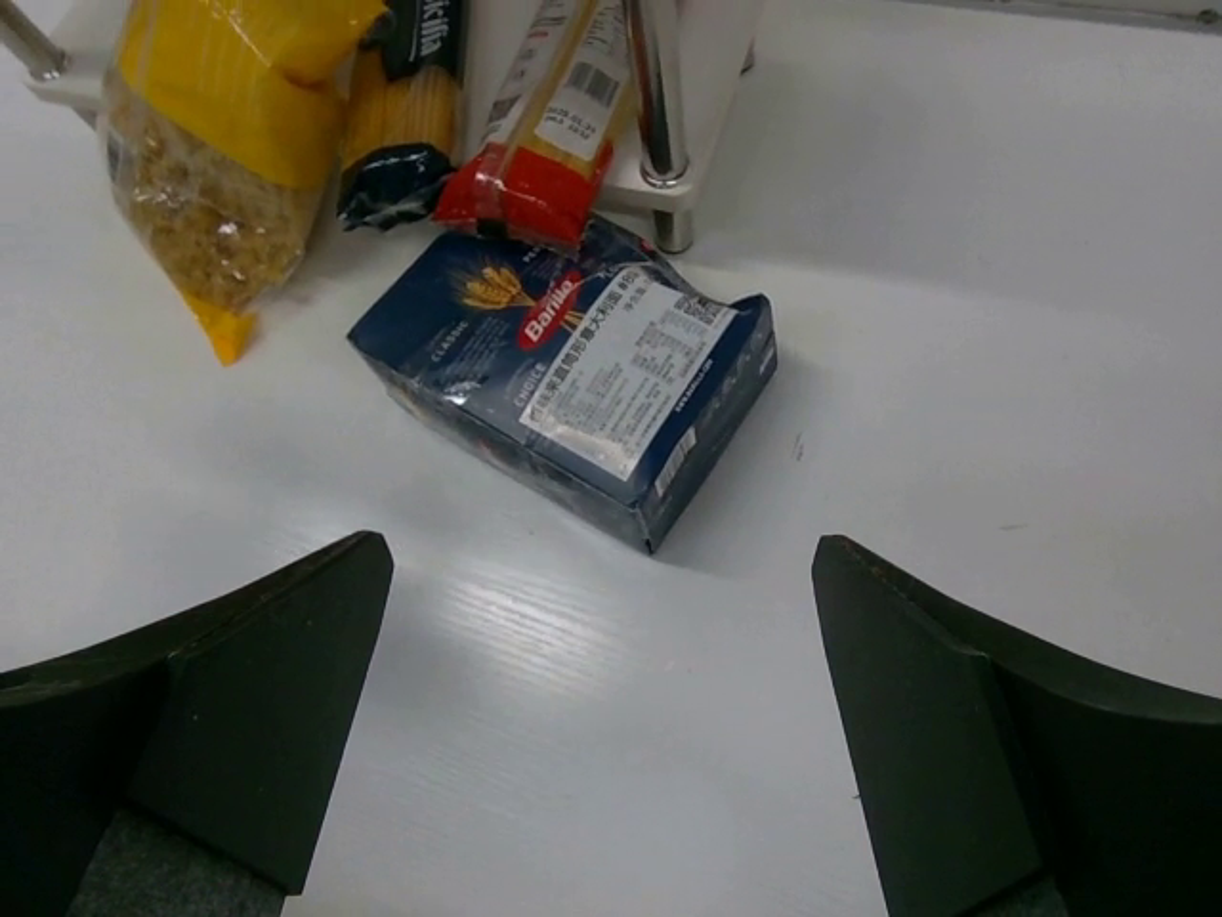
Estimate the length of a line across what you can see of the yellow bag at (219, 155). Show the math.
Real span ≈ 14.5 cm
Endpoints: (102, 118), (323, 188)
Apparent span = √((323 - 102)² + (188 - 118)²) = 232 px
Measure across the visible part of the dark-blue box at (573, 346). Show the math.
Real span ≈ 20.6 cm
Endpoints: (422, 254), (727, 440)
Apparent span = √((727 - 422)² + (440 - 254)²) = 357 px
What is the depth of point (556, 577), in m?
0.424
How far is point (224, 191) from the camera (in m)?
0.466
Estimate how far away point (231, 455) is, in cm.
47.8
